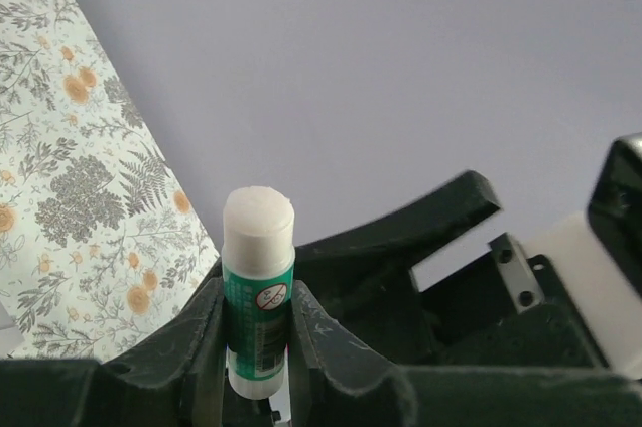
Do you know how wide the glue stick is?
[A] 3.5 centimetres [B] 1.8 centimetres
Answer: B
